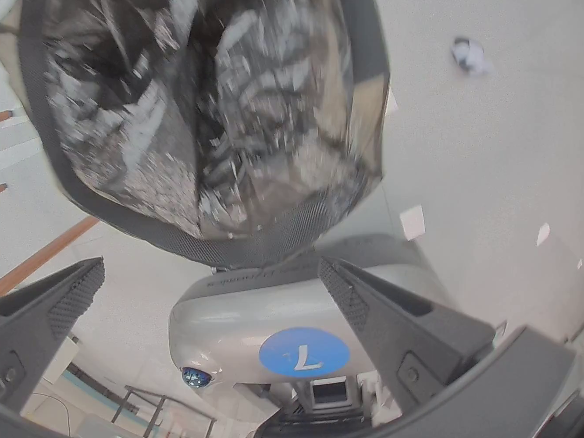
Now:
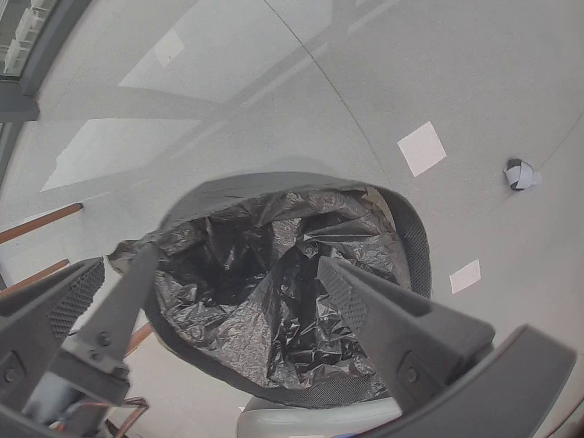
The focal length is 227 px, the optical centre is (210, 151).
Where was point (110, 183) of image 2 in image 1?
hidden
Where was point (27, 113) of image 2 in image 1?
out of view
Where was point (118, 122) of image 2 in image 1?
hidden
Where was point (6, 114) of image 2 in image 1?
out of view
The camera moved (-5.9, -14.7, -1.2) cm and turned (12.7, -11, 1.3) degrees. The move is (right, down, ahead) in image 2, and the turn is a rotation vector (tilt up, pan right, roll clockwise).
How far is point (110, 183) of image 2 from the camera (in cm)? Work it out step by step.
In image 1: hidden, so can't triangulate
Depth ≈ 57.0 cm
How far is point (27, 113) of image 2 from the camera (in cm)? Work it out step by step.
In image 1: out of view, so can't triangulate
Depth ≈ 67.5 cm
